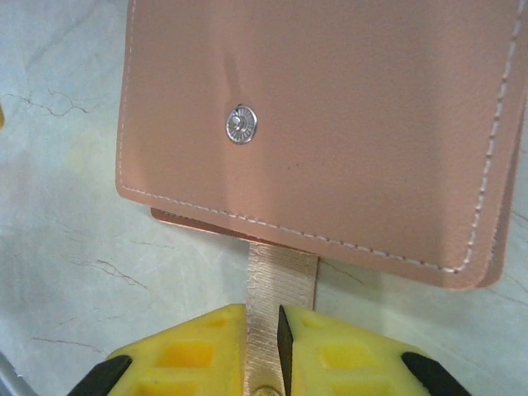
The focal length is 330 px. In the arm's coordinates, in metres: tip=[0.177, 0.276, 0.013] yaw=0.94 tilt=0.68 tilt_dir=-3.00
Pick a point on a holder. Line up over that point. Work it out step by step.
Holder: pixel (330, 124)
Going straight down, the gripper lands at: (271, 317)
Offset right in the image ≈ 0.024 m
Offset up in the image ≈ 0.050 m
Image right, in the arm's axes = (cos(yaw), sin(yaw)) = (cos(0.94), sin(0.94)) = (0.590, 0.808)
Image up, in the arm's axes = (-sin(yaw), cos(yaw)) = (-0.808, 0.590)
Move = offset right × image right + offset up × image up = 0.024 × (0.590, 0.808) + 0.050 × (-0.808, 0.590) = (-0.026, 0.049) m
Goal = tip + move = (0.177, 0.276) + (-0.026, 0.049) = (0.151, 0.325) m
Distance to move = √((-0.026)² + 0.049²) = 0.055 m
Already lined up (within 0.02 m)? 0.055 ≥ 0.02, so no
